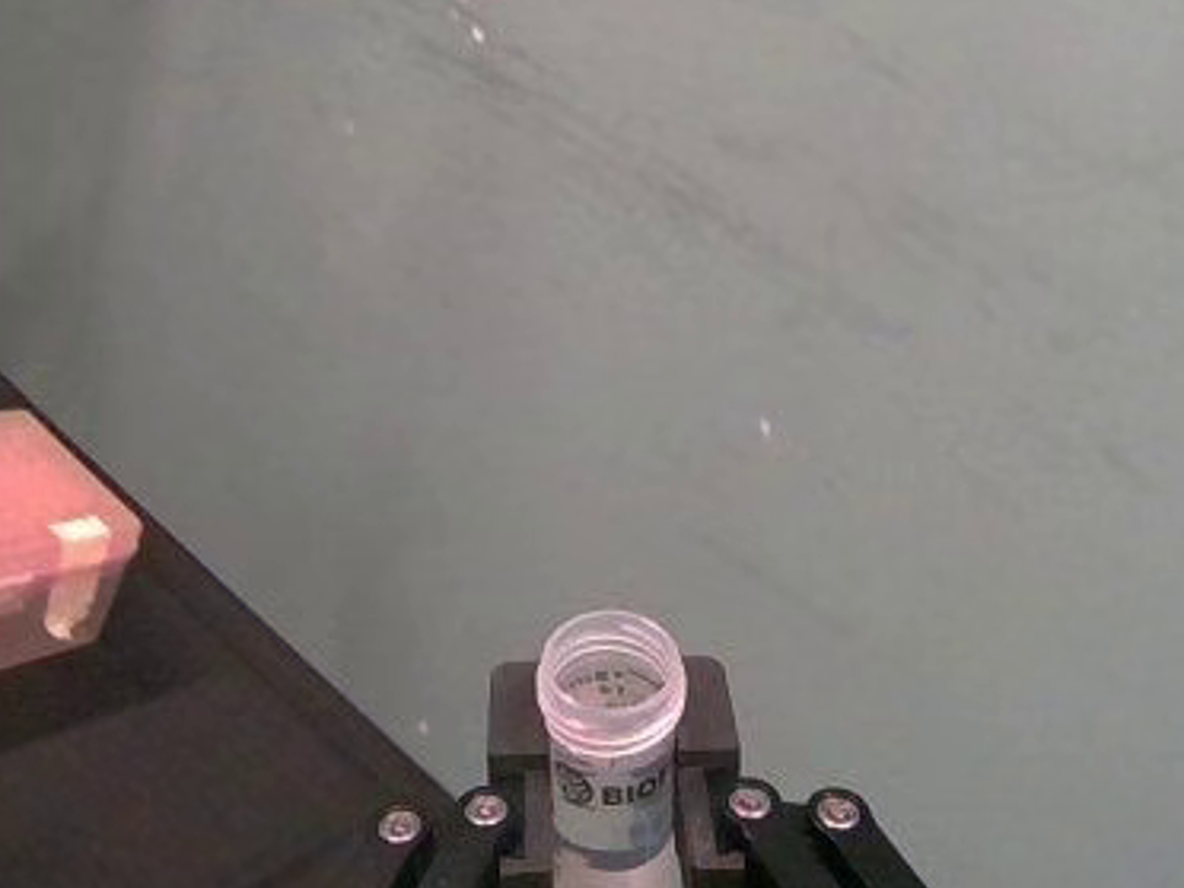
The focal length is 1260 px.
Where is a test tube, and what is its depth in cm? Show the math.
Pixel: (609, 679)
Edge pixels: (612, 612), (612, 867)
Apparent size = 867 - 612 = 255 px
Actual size ≈ 2.9 cm
Distance from the camera = focal length * actual size / apparent size = 1260 * 2.9 / 255 = 14.3 cm
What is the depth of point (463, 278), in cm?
87.5
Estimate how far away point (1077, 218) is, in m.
0.662
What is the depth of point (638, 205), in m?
0.801
